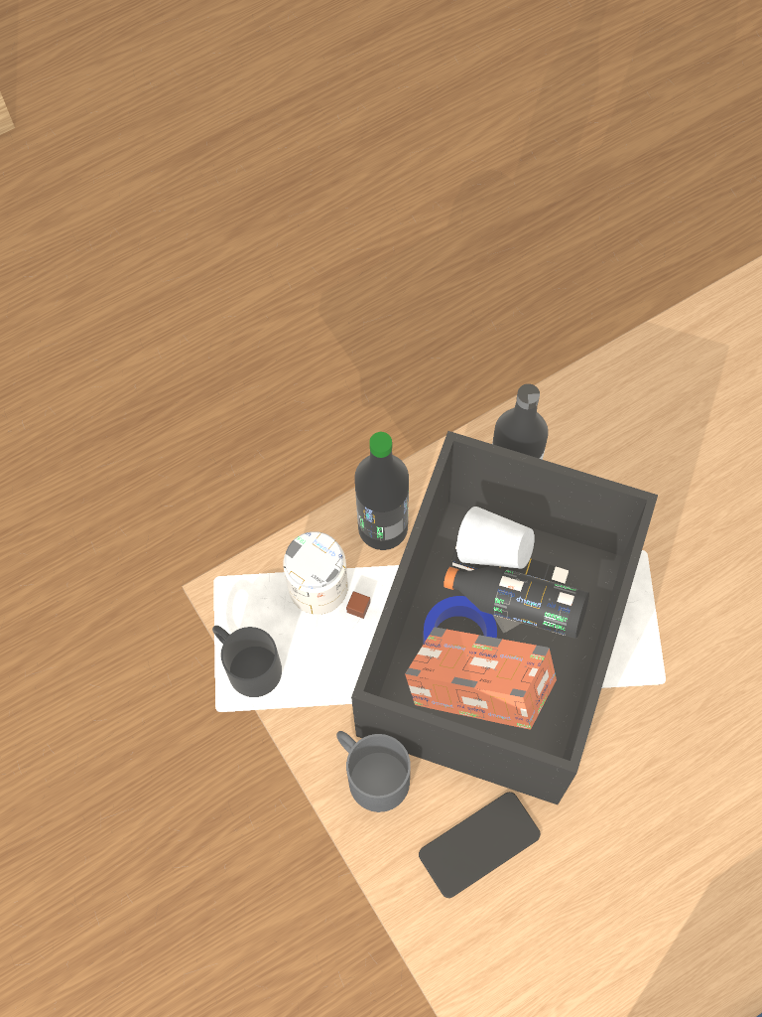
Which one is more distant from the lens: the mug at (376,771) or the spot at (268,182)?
spot at (268,182)
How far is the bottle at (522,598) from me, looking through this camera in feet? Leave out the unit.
6.0
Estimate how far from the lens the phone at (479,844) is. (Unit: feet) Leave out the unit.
6.1
